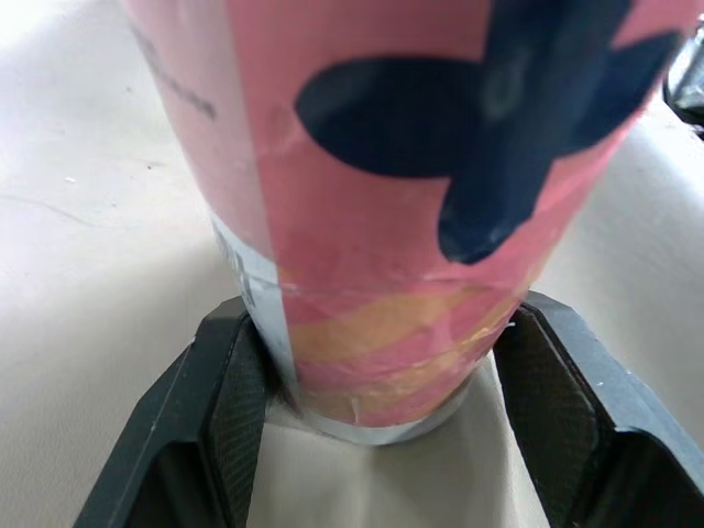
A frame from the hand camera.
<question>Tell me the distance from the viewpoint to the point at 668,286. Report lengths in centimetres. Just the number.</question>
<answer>11.7</answer>
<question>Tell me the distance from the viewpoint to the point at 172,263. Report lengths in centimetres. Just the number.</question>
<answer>11.3</answer>
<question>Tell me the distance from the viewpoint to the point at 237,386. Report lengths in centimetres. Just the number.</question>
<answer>6.8</answer>
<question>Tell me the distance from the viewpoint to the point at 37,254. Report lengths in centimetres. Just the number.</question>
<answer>11.0</answer>
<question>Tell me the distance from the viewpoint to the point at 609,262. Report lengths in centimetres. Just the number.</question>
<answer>12.3</answer>
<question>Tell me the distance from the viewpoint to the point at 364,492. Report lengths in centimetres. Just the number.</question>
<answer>8.2</answer>
